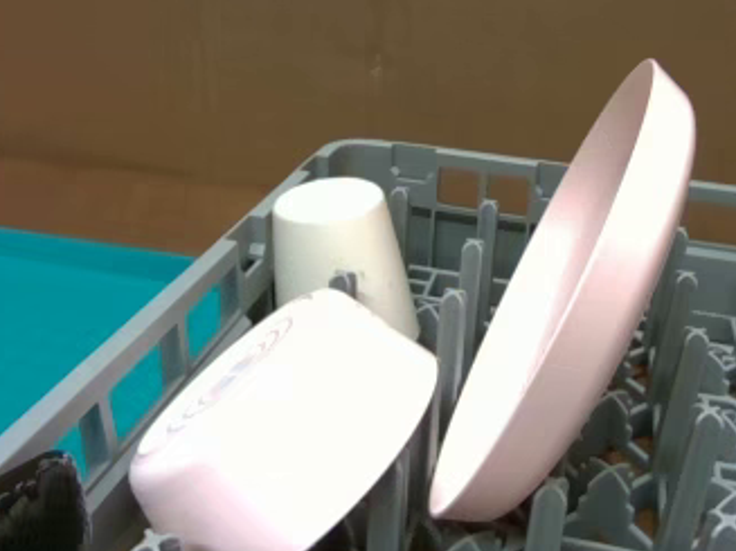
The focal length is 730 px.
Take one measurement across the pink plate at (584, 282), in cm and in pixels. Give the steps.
Physical span ~ 14.7 cm
Opposite edges: (472, 520), (675, 85)
Apparent span = sqrt((675 - 472)**2 + (520 - 85)**2) = 480 px
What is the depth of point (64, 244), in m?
0.507
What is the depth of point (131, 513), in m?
0.267
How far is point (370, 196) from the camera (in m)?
0.367
